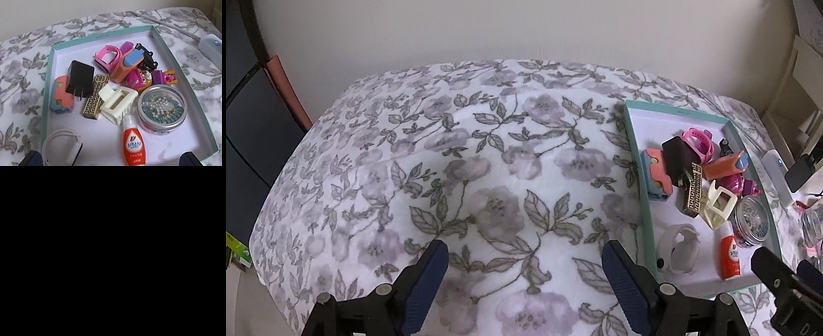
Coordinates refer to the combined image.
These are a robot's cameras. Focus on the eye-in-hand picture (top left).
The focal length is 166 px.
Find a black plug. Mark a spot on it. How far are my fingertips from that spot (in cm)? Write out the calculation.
Where the fingertips would meet: at (111, 149), depth ≈ 12.9 cm
Black plug: at (79, 76), depth ≈ 25.6 cm
Forward = object depth - fingertip depth = 25.6 - 12.9 = 12.7 cm
Right of the fingertips ≈ -4.8 cm
Down from the fingertips ≈ -7.9 cm
Total distance = √(forward² + right² + down²) = √(12.7² + (-4.8)² + (-7.9)²) = 15.7 cm
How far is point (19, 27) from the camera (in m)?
0.461
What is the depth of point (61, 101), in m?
0.258
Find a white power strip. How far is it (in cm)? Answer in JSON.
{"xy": [219, 55], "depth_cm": 25.8}
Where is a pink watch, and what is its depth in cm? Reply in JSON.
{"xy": [108, 56], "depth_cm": 32.3}
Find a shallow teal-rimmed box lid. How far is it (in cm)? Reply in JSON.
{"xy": [208, 130], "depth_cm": 18.8}
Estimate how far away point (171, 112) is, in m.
0.206
